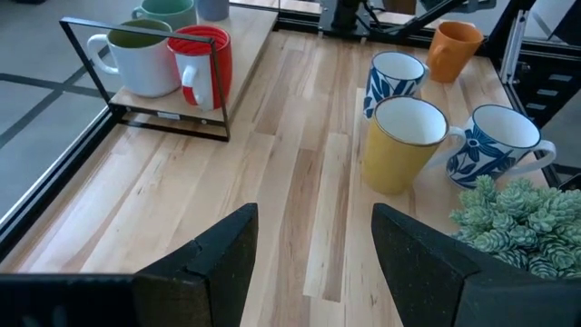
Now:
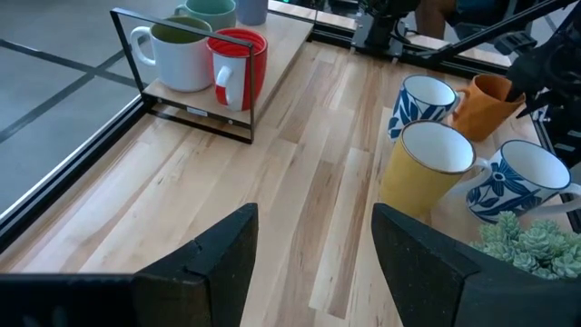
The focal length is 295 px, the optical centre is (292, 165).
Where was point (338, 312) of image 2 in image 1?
[333, 297]
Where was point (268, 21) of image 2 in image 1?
[231, 14]
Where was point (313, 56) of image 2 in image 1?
[281, 45]
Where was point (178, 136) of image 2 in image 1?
[153, 143]
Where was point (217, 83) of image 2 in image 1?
[183, 83]
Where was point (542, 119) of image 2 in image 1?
[511, 81]
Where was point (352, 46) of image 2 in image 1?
[320, 31]
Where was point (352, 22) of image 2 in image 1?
[317, 6]
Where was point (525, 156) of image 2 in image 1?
[496, 120]
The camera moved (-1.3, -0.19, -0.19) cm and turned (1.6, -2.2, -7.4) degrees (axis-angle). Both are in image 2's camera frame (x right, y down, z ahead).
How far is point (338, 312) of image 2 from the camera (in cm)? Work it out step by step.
Same point in image 1: (333, 297)
Lens distortion: small
With the camera's turn undone = (333, 297) rotated by (-1.6, 2.2, 7.4) degrees = (327, 313)
Shift in x = 327 - 338 = -11 px
Pixels from centre = 327 - 292 = 35 px
Depth = (focal length * move right - pixels from centre * move ahead) / shift = (295 * (-1.3) - 35 * (-0.19)) / (-11) = (-383.5 - (-6.65)) / (-11) = -376.85 / (-11) = 34.3 cm
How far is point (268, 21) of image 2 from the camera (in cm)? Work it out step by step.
Same point in image 1: (231, 14)
Lens distortion: small
With the camera's turn undone = (231, 14) rotated by (-1.6, 2.2, 7.4) degrees = (262, 19)
Shift in x = 262 - 268 = -6 px, too small to triangulate
Estimated depth ~ 71.1 cm
